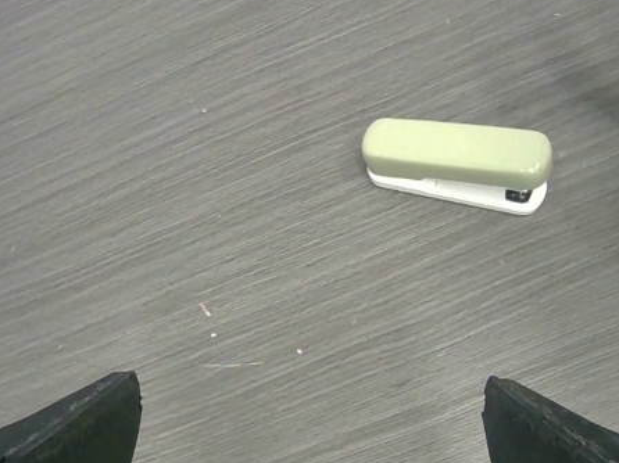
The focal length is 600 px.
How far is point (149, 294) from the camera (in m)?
0.39
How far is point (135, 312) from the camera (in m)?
0.38
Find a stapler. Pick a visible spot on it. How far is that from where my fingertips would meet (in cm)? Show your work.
Where the fingertips would meet: pixel (307, 387), depth ≈ 14.9 cm
Stapler: pixel (473, 165), depth ≈ 31.7 cm
Forward = object depth - fingertip depth = 31.7 - 14.9 = 16.8 cm
Right of the fingertips ≈ 8.5 cm
Down from the fingertips ≈ -9.7 cm
Total distance = √(forward² + right² + down²) = √(16.8² + 8.5² + (-9.7)²) = 21.2 cm
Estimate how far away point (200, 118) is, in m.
0.41
